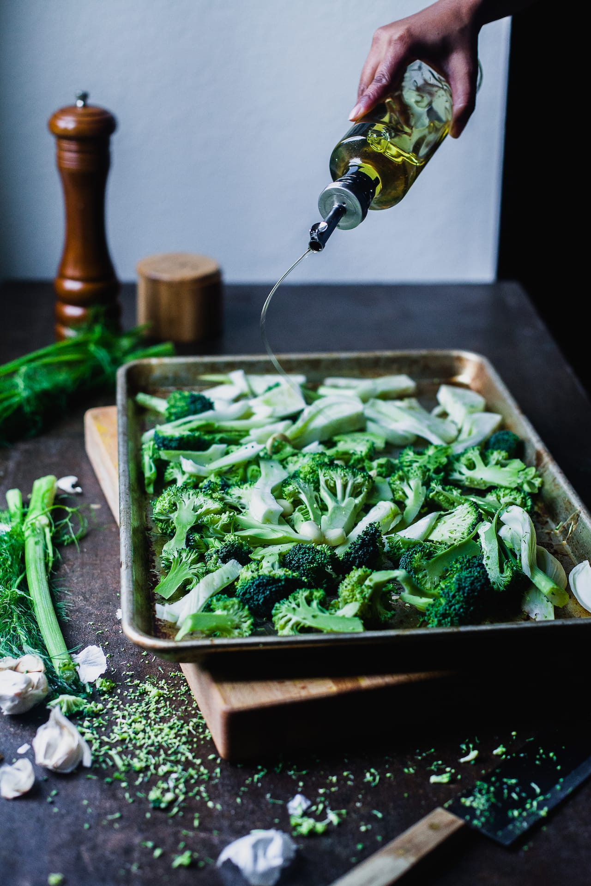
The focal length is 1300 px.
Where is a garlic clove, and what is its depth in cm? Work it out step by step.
Position in the image: (60, 744)
Opposite edges: (45, 723), (75, 767)
Apparent span = √((75 − 45)² + (767 − 723)²) = 53 px
Real span ≈ 3.3 cm
Depth = focal length × real span ÷ apparent span = 1300 × 3.3 ÷ 53 = 80.9 cm
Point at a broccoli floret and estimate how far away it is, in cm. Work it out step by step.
Position in the image: (479, 500)
Opposite edges: (427, 494), (532, 501)
Apparent span = √((532 − 427)² + (501 − 494)²) = 105 px
Real span ≈ 7.9 cm
Depth = focal length × real span ÷ apparent span = 1300 × 7.9 ÷ 105 = 97.8 cm
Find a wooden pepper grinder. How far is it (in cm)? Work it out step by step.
Position in the image: (84, 216)
Opposite edges: (82, 92), (84, 322)
Apparent span = √((84 − 82)² + (322 − 92)²) = 230 px
Real span ≈ 23.1 cm
Depth = focal length × real span ÷ apparent span = 1300 × 23.1 ÷ 230 = 130.6 cm
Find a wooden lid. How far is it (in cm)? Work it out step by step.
Position in the image: (179, 267)
Opposite edges: (137, 266), (219, 268)
Apparent span = √((219 − 137)² + (268 − 266)²) = 82 px
Real span ≈ 8.6 cm
Depth = focal length × real span ÷ apparent span = 1300 × 8.6 ÷ 82 = 136.3 cm
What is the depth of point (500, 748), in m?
0.816
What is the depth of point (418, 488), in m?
0.979
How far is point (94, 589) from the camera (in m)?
0.949
